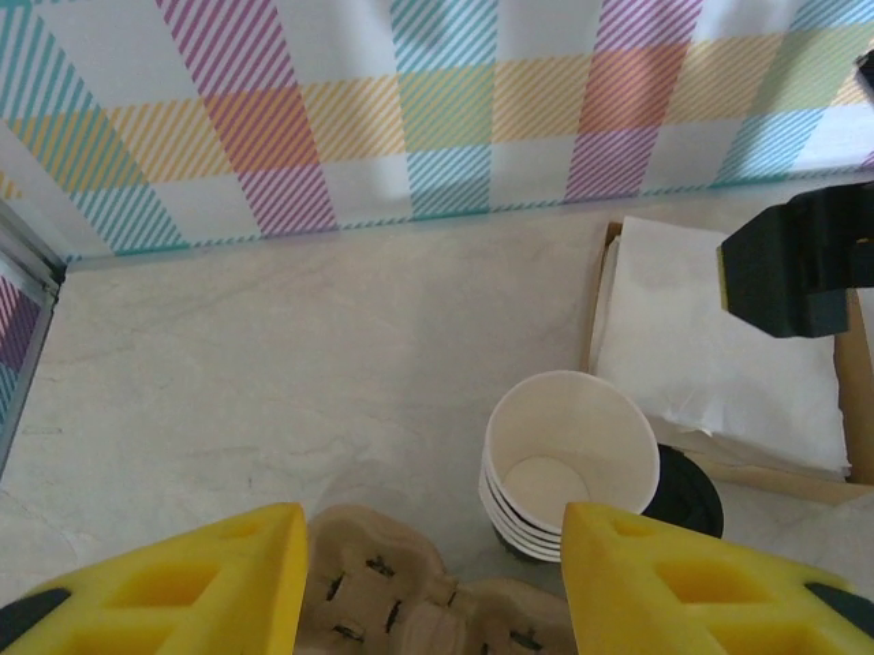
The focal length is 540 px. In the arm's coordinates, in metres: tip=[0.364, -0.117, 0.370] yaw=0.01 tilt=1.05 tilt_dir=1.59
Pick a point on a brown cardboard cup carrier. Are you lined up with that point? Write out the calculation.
Brown cardboard cup carrier: at (389, 601)
Going straight down, the gripper lands at: (446, 653)
Offset right in the picture ≈ -0.038 m
Offset up in the picture ≈ 0.030 m
Picture right, in the arm's axes = (cos(yaw), sin(yaw)) = (cos(0.01), sin(0.01)) = (1.000, 0.010)
Picture up, in the arm's axes = (-sin(yaw), cos(yaw)) = (-0.010, 1.000)
Move = offset right × picture right + offset up × picture up = -0.038 × (1.000, 0.010) + 0.030 × (-0.010, 1.000) = (-0.038, 0.030) m
New position = tip + move = (0.364, -0.117) + (-0.038, 0.030) = (0.326, -0.087) m
Distance to move = √((-0.038)² + 0.030²) = 0.048 m
Lined up (within 0.02 m)? 0.048 ≥ 0.02, so no
